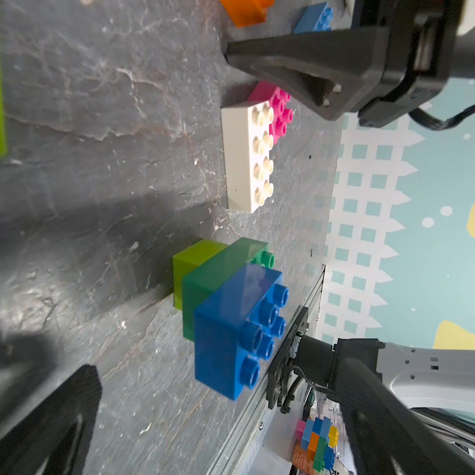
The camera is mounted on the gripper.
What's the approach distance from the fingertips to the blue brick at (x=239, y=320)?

1.5 centimetres or so.

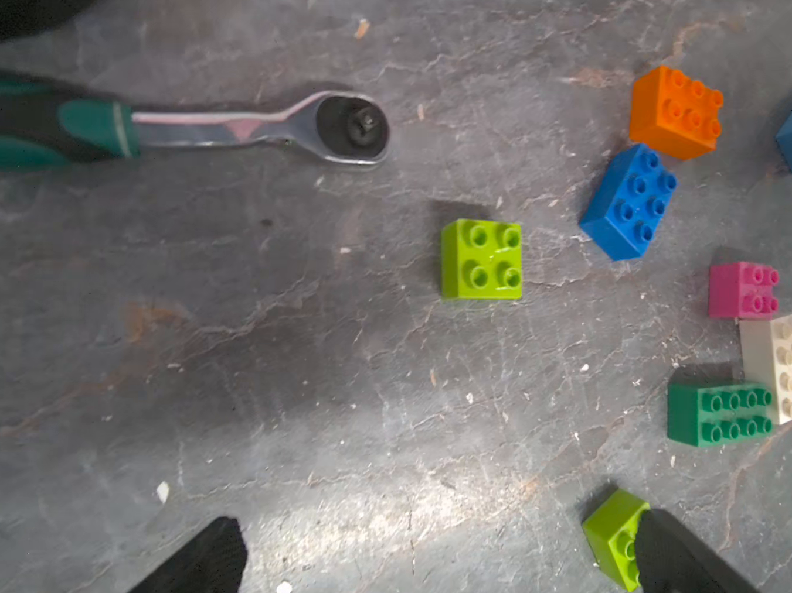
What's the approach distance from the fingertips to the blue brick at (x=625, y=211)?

14.2 centimetres or so.

